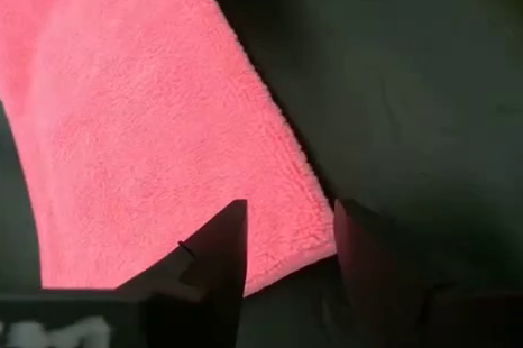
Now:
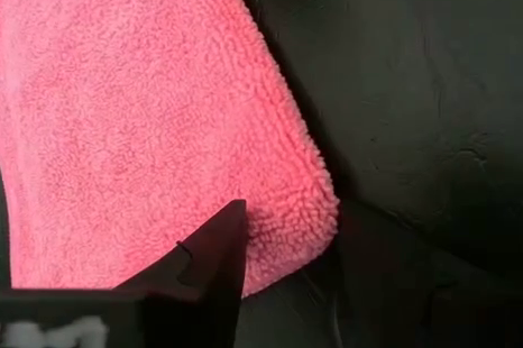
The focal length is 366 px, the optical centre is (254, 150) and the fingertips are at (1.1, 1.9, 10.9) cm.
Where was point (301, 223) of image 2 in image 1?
[303, 229]
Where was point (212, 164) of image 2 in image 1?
[230, 185]
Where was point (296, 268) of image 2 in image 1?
[301, 266]
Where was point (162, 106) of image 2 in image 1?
[183, 141]
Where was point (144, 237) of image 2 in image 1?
[169, 246]
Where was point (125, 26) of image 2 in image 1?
[149, 77]
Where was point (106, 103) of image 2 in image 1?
[132, 140]
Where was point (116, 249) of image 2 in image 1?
[144, 259]
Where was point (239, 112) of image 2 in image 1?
[254, 146]
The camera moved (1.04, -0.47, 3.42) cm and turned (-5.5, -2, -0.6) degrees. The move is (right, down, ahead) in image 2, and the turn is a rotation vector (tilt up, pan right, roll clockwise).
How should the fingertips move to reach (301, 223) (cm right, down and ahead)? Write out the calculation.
Match in image 1: (303, 229)
Lens distortion: small
Corrected for the turn = (303, 229) rotated by (5.5, 2, 0.6) degrees = (315, 194)
Parallax in y = 194 − 223 = -29 px
Pixels from centre = 194 − 150 = 44 px
Depth = (focal length × move down − pixels from centre × move ahead) ÷ parallax = (366 × (-0.47) − 44 × 3.42) ÷ (-29) = (-172.02 − 150.48) ÷ (-29) = -322.5 ÷ (-29) = 11.1 cm
Right of the camera = (x − centre x) × depth ÷ focal length = (301 − 254) × 11.1 ÷ 366 = 1.4 cm
Down from the camera = (y − centre y) × depth ÷ focal length = (223 − 150) × 11.1 ÷ 366 = 2.2 cm
From the fingertips = (right, down, depth) − fingertips = (1.4, 2.2, 11.1) − (1.1, 1.9, 10.9) = (0.3, 0.3, 0.2) cm
Would the fingertips close on that exact spot? yes
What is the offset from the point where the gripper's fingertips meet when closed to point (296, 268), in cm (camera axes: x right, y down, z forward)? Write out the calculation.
Match in image 1: (301, 266)
Lens distortion: small
Corrected for the turn = (301, 266) rotated by (5.5, 2, 0.6) degrees = (312, 229)
Parallax in y = 229 − 268 = -39 px
Pixels from centre = 229 − 150 = 79 px
Depth = (focal length × move down − pixels from centre × move ahead) ÷ parallax = (366 × (-0.47) − 79 × 3.42) ÷ (-39) = (-172.02 − 270.18) ÷ (-39) = -442.2 ÷ (-39) = 11.3 cm
Right of the camera = (x − centre x) × depth ÷ focal length = (296 − 254) × 11.3 ÷ 366 = 1.3 cm
Down from the camera = (y − centre y) × depth ÷ focal length = (268 − 150) × 11.3 ÷ 366 = 3.6 cm
From the fingertips = (right, down, depth) − fingertips = (1.3, 3.6, 11.3) − (1.1, 1.9, 10.9) = (0.2, 1.7, 0.4) cm
Would the fingertips close on that exact spot? no
